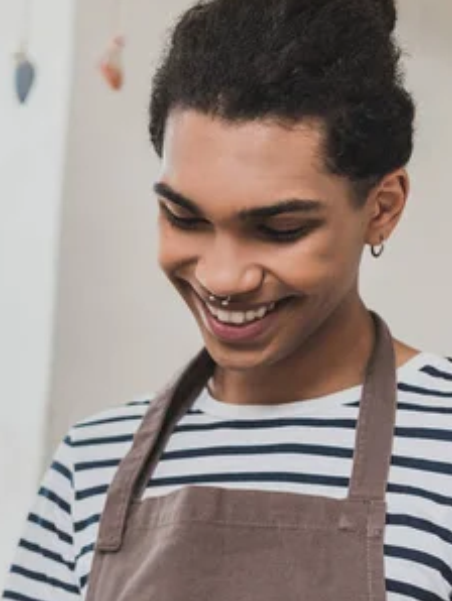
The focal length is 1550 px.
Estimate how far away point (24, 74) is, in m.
1.98
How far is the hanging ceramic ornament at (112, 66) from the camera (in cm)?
189.9
